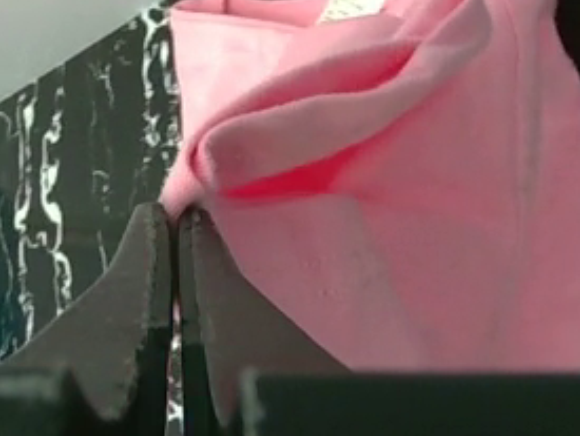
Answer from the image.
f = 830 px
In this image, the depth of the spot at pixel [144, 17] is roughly fifty centimetres.
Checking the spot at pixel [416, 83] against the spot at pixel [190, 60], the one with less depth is the spot at pixel [416, 83].
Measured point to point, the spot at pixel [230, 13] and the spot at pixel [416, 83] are twenty-eight centimetres apart.
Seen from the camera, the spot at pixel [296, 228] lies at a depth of eighteen centimetres.
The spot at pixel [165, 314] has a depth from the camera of ten centimetres.
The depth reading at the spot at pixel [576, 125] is twenty-nine centimetres.
